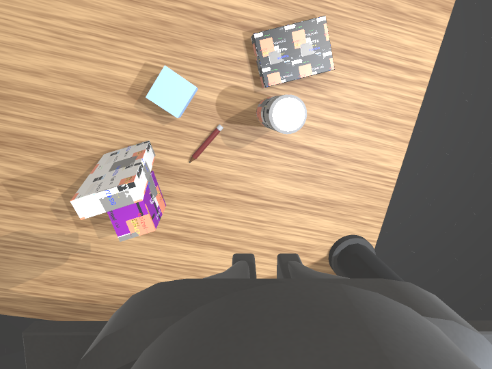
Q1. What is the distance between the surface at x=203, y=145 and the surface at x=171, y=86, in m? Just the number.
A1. 0.115

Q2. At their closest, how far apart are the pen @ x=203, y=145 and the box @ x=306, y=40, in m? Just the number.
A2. 0.094

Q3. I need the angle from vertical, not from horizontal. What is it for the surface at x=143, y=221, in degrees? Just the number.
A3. 90

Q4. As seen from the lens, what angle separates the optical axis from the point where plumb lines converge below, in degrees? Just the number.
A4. 15

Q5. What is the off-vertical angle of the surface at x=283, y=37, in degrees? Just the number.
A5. 90

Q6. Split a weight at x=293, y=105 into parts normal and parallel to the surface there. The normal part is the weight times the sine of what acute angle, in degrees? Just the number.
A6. 90

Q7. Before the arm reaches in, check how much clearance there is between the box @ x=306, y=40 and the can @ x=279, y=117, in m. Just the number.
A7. 0.016

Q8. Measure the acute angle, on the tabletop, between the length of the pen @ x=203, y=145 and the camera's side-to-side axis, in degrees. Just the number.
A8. 48

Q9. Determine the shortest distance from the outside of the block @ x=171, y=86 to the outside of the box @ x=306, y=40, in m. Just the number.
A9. 0.106

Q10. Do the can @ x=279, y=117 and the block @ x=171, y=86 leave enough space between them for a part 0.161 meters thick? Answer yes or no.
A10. no

